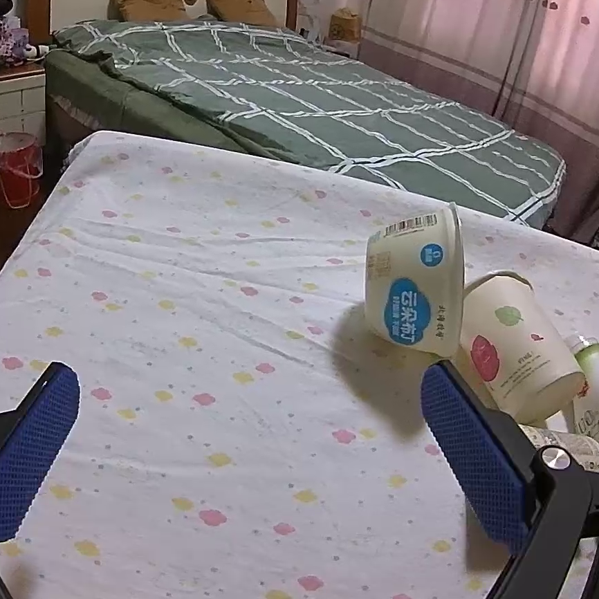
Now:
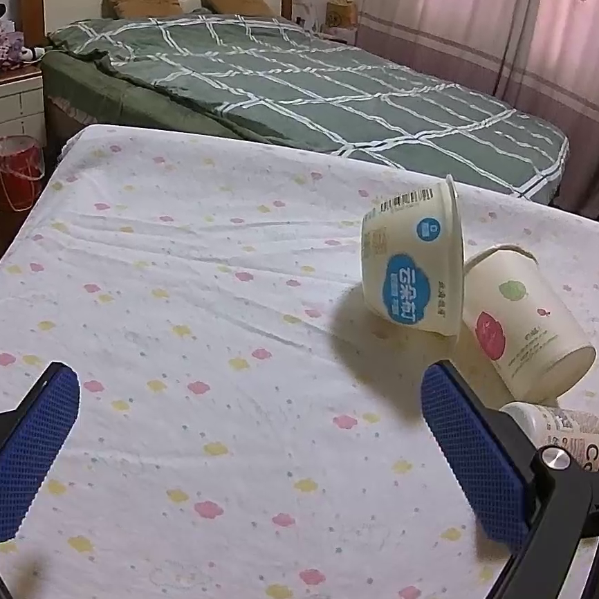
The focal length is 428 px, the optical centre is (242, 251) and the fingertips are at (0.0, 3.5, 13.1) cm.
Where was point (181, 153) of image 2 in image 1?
[188, 164]
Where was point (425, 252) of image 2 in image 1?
[427, 277]
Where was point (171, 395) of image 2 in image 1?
[177, 405]
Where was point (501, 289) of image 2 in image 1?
[497, 314]
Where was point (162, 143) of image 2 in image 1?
[170, 154]
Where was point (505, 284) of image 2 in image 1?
[501, 309]
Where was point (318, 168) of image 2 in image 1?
[322, 186]
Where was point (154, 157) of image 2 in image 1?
[162, 167]
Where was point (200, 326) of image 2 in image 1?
[205, 338]
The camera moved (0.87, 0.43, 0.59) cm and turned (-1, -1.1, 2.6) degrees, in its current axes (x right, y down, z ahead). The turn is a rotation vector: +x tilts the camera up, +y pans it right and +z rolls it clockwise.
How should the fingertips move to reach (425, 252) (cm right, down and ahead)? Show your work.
In image 1: (427, 277)
Lens distortion: significant, but it mostly cancels in the depth
Corrected for the turn = (427, 277) rotated by (1, 1.1, -2.6) degrees = (438, 261)
Shift in x = 438 - 425 = 13 px
Pixels from centre = 438 - 242 = 196 px
Depth = (focal length × move right - pixels from centre × move ahead) / shift = (428 × 0.87 - 196 × 0.59) / 13 = (372.36 - 115.64) / 13 = 256.72 / 13 = 19.7 cm
Right of the camera ≈ 9.0 cm
Down from the camera ≈ 0.1 cm
From the fingertips = (right, down, depth) - fingertips = (9.0, 0.1, 19.7) - (0.0, 3.5, 13.1) = (9.0, -3.4, 6.6) cm
Would closing now pinch that exact spot? no
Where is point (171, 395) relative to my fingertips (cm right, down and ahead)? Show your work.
In image 1: (177, 405)
Lens distortion: small
Corrected for the turn = (177, 405) rotated by (1, 1.1, -2.6) degrees = (193, 399)
Shift in x = 193 - 171 = 22 px
Pixels from centre = 193 - 242 = -49 px
Depth = (focal length × move right - pixels from centre × move ahead) / shift = (428 × 0.87 - (-49) × 0.59) / 22 = (372.36 - (-28.91)) / 22 = 401.27 / 22 = 18.2 cm
Right of the camera ≈ -3.2 cm
Down from the camera ≈ 6.4 cm
From the fingertips = (right, down, depth) - fingertips = (-3.2, 6.4, 18.2) - (0.0, 3.5, 13.1) = (-3.2, 2.9, 5.1) cm
Would closing now pinch that exact spot? no
